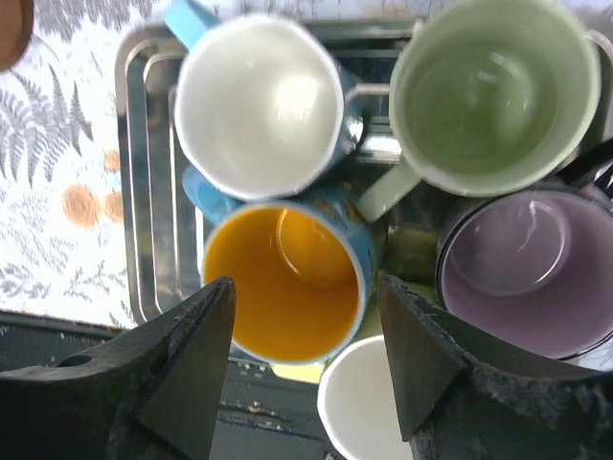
more distant: the spot at pixel (524, 139) or the spot at pixel (164, 105): the spot at pixel (164, 105)
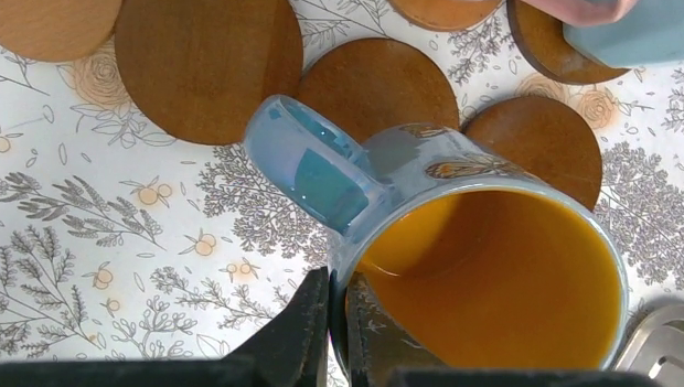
more distant: the spot at pixel (580, 313) or the spot at pixel (163, 245): the spot at pixel (163, 245)
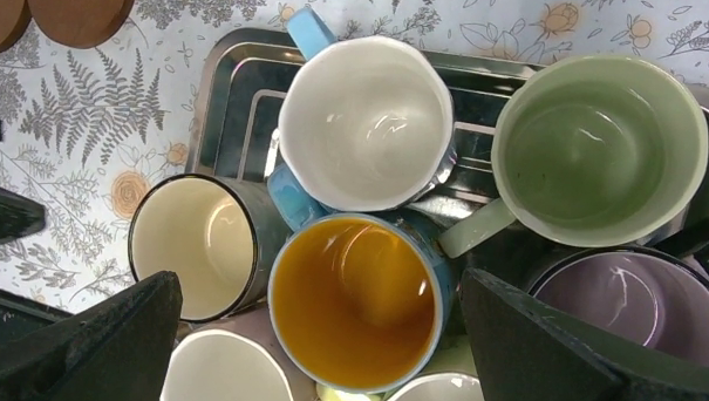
more distant: the spot at pixel (212, 28) or the spot at pixel (661, 314): the spot at pixel (212, 28)
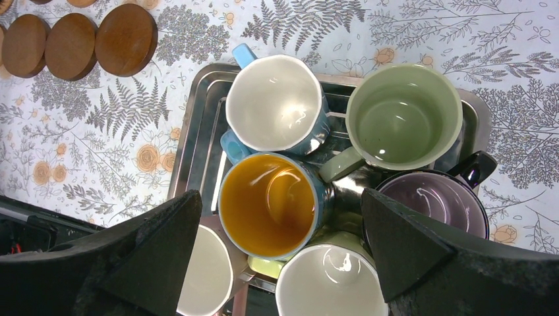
more distant: the spot at pixel (372, 81) or the spot at pixel (437, 239): the spot at pixel (372, 81)
